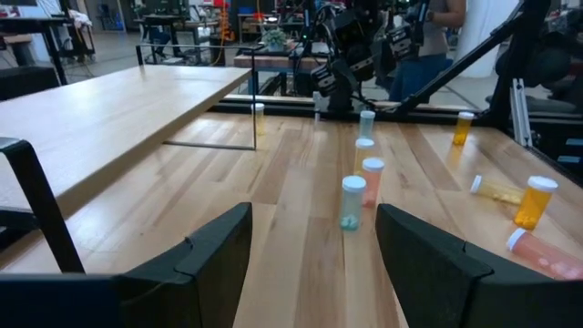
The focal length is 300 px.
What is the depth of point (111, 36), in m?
4.888
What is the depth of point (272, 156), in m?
0.532
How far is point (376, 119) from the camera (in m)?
0.714
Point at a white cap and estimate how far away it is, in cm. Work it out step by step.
Position in the image: (352, 182)
Edge pixels: (342, 184), (365, 184)
Span in pixels = 365 - 342 = 23 px
Real span ≈ 2.5 cm
Distance from the camera = focal length · real span / span in pixels = 300 · 2.5 / 23 = 32.6 cm
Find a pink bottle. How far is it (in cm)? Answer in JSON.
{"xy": [545, 256], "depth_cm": 31.6}
